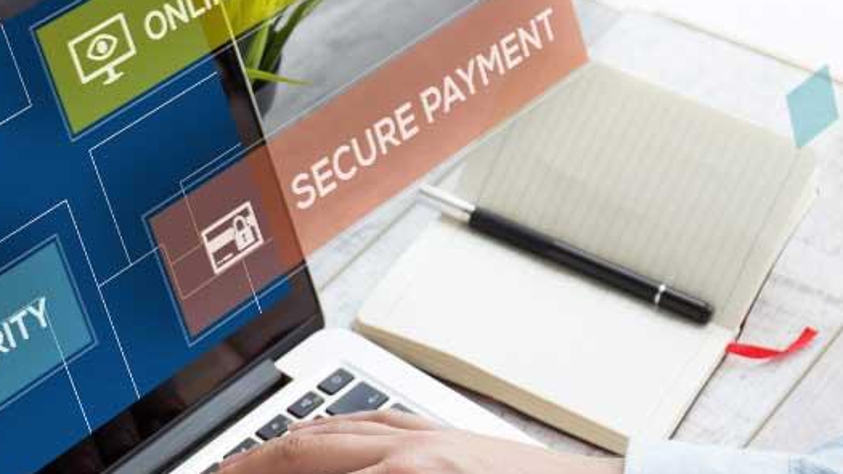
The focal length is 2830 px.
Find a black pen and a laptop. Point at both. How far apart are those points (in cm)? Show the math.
Black pen: at (570, 256), depth ≈ 117.8 cm
Laptop: at (36, 424), depth ≈ 105.6 cm
Offset in the image plane ≈ 23.0 cm
Depth offset = 117.8 − 105.6 = 12.2 cm
Straight-line distance = √(offset in the image plane² + depth offset²) = √(23.0² + 12.2²) = 26.0 cm
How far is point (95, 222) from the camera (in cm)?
107.2
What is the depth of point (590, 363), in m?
1.138
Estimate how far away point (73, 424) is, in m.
1.066
